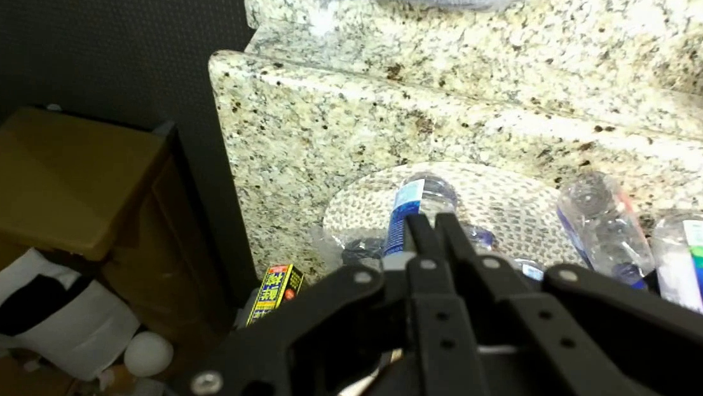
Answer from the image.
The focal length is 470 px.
> Nearer to camera: pixel <32, 254>, or the raised granite ledge located at <283, 132>? Use a full sentence.
Of the two, pixel <32, 254> and the raised granite ledge located at <283, 132>, the one nearest the camera is the raised granite ledge located at <283, 132>.
> How far is pixel <124, 198> from me, looking through this camera? Use a full sentence.
The camera is separated from pixel <124, 198> by 1.88m.
> Work out which of pixel <118, 162> and pixel <450, 393> is closer to the camera. Use a full sentence.
Between pixel <118, 162> and pixel <450, 393>, the lens is nearest to pixel <450, 393>.
> How far does pixel <118, 162> sit from the raised granite ledge located at <283, 132>? Use a full sentence.
The vector from the raised granite ledge located at <283, 132> to pixel <118, 162> has a length of 1.72m.
> Estimate depth: pixel <128, 67>. Use a full sentence.
The distance between the lens and pixel <128, 67> is 1.95m.
> Looking at this photo, what's the depth of pixel <110, 40>? Use a full sentence.
In camera coordinates, pixel <110, 40> has a depth of 1.86m.
> Estimate how far from the lens pixel <180, 41> is. Use a full sentence.
The image puts pixel <180, 41> at a depth of 1.78m.
> What is the true 3D distance from pixel <180, 41> to pixel <124, 198>? Use a full sentence.
The distance of pixel <180, 41> from pixel <124, 198> is about 0.67m.
